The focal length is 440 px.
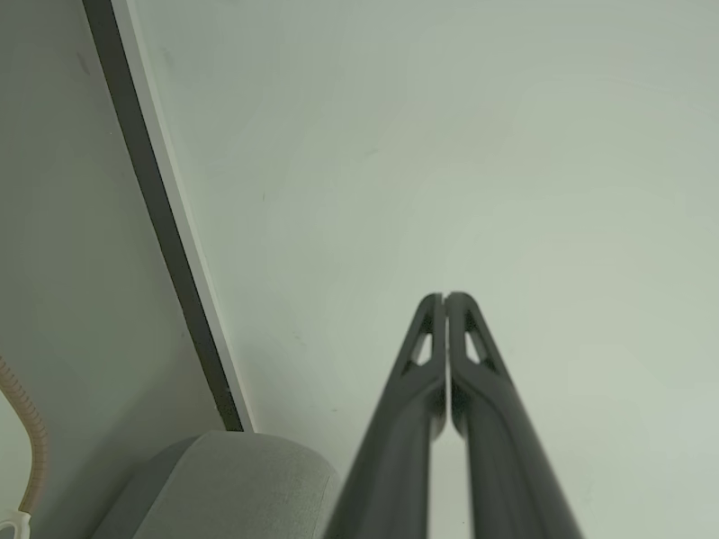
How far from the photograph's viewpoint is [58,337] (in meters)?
0.620

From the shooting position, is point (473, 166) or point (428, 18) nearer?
point (428, 18)

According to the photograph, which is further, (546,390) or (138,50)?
(546,390)

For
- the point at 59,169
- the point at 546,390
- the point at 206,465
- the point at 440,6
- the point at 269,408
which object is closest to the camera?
the point at 440,6

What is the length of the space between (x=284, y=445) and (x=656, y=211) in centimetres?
69.7

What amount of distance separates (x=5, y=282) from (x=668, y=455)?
1.153 meters

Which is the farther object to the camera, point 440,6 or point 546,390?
point 546,390

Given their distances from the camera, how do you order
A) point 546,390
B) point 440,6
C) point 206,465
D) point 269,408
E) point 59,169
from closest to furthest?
point 440,6
point 59,169
point 206,465
point 546,390
point 269,408

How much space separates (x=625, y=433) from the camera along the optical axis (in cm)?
82.6

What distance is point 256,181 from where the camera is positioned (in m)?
0.718

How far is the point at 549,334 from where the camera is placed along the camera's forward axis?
749 mm

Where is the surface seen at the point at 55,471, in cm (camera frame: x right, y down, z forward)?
(-38.2, 25.6, 61.2)

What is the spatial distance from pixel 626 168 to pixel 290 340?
2.128 ft

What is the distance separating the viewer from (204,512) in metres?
0.638

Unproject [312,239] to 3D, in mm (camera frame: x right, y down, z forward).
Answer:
(-73, -49, 748)

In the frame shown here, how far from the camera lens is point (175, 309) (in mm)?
849

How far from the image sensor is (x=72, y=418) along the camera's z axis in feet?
2.096

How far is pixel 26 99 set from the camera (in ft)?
1.865

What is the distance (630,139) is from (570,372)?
0.438 meters

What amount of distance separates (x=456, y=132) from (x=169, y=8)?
1.360 ft

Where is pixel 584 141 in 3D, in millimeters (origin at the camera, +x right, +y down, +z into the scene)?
(321, -185, 588)

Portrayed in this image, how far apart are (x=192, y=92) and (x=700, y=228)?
79.0 cm

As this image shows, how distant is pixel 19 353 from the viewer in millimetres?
568
